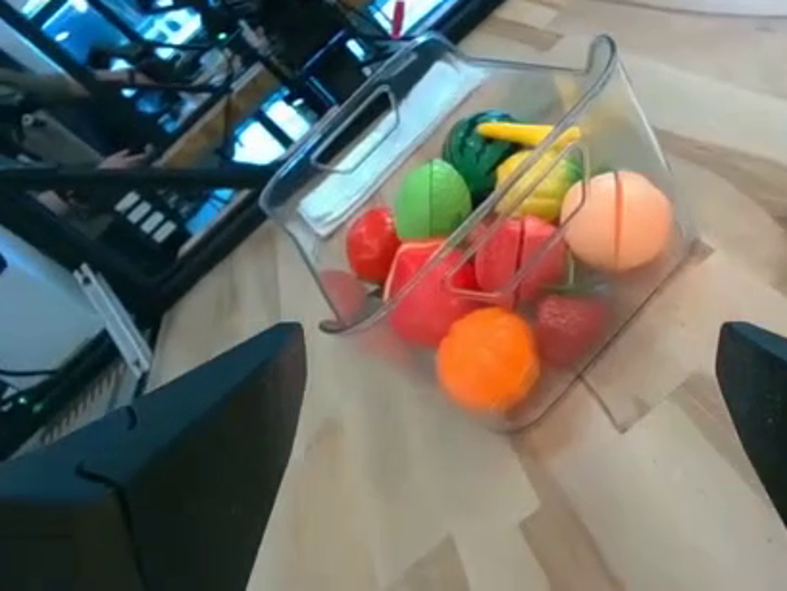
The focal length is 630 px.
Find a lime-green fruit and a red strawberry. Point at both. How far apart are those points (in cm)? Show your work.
Lime-green fruit: at (431, 206), depth ≈ 37.1 cm
Red strawberry: at (574, 318), depth ≈ 28.6 cm
Offset across the image ≈ 8.9 cm
Depth offset = 37.1 - 28.6 = 8.5 cm
Straight-line distance = sqrt(offset across the image^2 + depth offset^2) = sqrt(8.9^2 + 8.5^2) = 12.3 cm
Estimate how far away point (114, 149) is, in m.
2.00
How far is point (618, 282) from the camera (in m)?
0.29
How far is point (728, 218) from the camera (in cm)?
30.0
